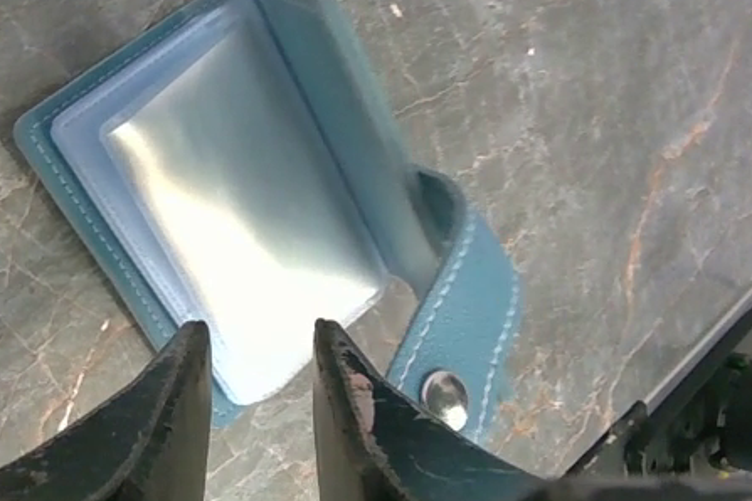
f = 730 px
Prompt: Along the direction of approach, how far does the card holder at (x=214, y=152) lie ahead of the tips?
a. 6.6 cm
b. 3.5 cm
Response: a

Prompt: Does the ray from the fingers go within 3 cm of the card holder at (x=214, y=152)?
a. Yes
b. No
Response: a

